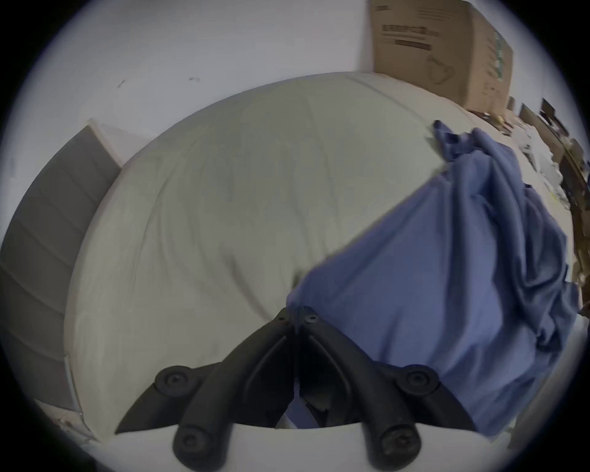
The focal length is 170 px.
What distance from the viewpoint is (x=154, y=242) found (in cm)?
19.3

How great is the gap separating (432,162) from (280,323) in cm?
23.8

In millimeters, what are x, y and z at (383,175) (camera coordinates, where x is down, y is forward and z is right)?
(-65, 163, 94)

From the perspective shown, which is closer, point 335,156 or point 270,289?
point 270,289

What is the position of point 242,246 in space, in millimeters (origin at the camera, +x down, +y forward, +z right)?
(9, 154, -47)

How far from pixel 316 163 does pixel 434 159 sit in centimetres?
15.7

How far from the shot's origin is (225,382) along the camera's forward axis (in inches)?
1.69

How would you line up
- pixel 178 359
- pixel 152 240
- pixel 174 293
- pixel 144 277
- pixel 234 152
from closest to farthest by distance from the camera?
pixel 178 359 → pixel 174 293 → pixel 144 277 → pixel 152 240 → pixel 234 152

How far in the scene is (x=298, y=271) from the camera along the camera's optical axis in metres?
0.131

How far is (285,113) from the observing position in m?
0.316

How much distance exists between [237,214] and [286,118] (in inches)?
9.84

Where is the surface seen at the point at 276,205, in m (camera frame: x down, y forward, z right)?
(-0.031, 0.171, -0.019)

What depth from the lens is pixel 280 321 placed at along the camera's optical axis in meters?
0.088

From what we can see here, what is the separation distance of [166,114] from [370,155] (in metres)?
0.951

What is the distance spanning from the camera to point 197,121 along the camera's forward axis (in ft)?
1.776

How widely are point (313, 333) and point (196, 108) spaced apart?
979mm

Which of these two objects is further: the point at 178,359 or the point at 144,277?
the point at 144,277

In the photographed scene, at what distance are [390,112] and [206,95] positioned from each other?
31.76 inches

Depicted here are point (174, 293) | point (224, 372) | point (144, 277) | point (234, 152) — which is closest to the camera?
point (224, 372)

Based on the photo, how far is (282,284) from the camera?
0.419 ft

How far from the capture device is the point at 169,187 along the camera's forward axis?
0.866 feet

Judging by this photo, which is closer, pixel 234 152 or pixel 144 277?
pixel 144 277

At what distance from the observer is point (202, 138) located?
363 millimetres
